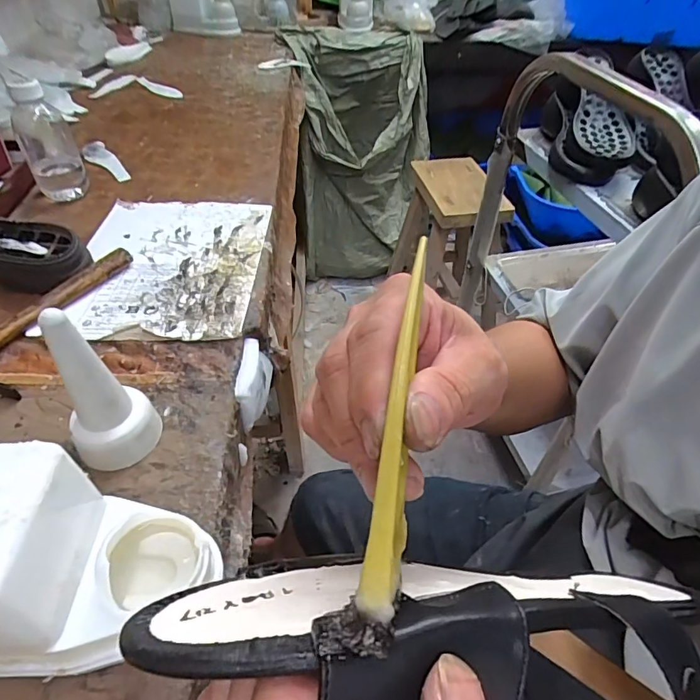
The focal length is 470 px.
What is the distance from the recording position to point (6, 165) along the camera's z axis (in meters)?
0.744

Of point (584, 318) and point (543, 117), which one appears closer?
point (584, 318)

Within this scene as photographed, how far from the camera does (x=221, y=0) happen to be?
1.496m

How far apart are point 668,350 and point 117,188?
0.783 meters

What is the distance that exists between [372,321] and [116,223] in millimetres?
634

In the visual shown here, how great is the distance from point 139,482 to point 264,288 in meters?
0.279

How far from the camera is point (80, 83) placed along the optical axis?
3.610 feet

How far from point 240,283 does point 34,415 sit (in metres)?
0.257

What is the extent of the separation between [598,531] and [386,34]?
4.691ft

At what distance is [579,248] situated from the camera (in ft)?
3.453

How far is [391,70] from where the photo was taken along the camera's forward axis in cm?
135.2

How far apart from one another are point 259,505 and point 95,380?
808 millimetres

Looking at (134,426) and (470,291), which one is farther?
(470,291)

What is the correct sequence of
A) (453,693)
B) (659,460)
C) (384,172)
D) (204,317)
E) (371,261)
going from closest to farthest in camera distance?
(453,693), (659,460), (204,317), (384,172), (371,261)

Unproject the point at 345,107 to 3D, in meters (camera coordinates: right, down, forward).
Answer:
(-0.015, -0.759, 1.464)

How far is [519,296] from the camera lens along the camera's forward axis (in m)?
0.935

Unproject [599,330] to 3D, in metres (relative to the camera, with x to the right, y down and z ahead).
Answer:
(0.171, -0.014, 0.322)

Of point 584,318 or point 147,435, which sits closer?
point 584,318

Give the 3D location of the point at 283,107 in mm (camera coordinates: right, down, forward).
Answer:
(-146, -528, 1019)

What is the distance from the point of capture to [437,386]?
0.160m

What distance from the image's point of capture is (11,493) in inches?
10.59

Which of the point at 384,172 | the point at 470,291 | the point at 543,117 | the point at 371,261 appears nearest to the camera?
the point at 543,117

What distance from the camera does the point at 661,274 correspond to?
279mm
